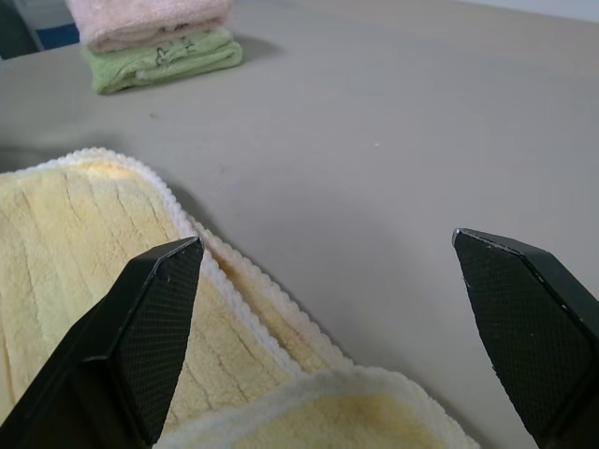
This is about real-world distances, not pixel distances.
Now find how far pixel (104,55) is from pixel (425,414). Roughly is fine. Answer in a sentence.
The real-world distance between pixel (425,414) and pixel (104,55) is approximately 432 millimeters.
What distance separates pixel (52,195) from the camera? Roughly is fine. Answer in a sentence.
Pixel (52,195) lies at roughly 243 millimeters from the camera.
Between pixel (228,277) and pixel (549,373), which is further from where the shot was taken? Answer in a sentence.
In terms of distance to the camera, between pixel (549,373) and pixel (228,277) the larger belongs to pixel (228,277).
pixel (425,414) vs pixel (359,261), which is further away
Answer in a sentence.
Checking pixel (425,414) against pixel (359,261), the farther from the camera turns out to be pixel (359,261).
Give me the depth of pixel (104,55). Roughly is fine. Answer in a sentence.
Pixel (104,55) is at a depth of 388 millimeters.
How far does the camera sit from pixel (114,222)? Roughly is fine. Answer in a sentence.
The estimated depth of pixel (114,222) from the camera is 221 millimeters.
